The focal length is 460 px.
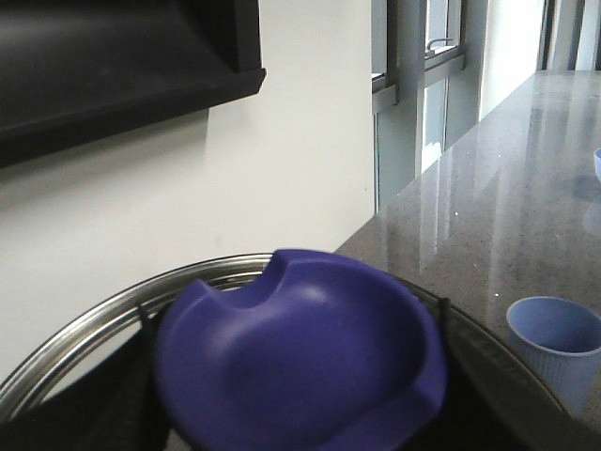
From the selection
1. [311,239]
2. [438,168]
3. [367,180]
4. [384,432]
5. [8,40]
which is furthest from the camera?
[438,168]

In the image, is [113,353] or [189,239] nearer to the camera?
[113,353]

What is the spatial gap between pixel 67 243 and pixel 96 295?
0.057 metres

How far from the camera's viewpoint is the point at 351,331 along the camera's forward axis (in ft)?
0.307

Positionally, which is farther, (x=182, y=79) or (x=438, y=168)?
(x=438, y=168)

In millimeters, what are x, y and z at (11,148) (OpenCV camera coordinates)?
(-169, -34, 273)

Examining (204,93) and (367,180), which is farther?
(367,180)

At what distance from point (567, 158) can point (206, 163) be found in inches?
37.17

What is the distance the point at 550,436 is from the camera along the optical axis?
6.1 cm

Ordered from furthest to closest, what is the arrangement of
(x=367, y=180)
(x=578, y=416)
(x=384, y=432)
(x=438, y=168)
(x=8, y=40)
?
(x=438, y=168)
(x=367, y=180)
(x=578, y=416)
(x=8, y=40)
(x=384, y=432)

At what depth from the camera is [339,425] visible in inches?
3.17

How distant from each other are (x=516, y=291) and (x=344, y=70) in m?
0.404

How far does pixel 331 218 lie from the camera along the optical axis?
0.756 meters

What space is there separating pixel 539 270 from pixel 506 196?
27.1cm

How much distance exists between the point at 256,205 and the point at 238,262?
0.377m

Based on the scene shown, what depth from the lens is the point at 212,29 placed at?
409 mm

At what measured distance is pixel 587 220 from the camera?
806 mm

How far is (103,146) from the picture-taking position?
15.45 inches

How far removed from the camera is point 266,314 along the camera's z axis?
0.095 m

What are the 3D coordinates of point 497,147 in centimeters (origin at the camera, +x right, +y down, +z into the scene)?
(51.0, -15.5, 121.1)

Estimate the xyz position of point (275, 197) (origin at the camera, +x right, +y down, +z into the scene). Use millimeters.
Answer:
(-34, -12, 611)

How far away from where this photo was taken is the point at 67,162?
36.7 centimetres

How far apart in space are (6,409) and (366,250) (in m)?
0.647
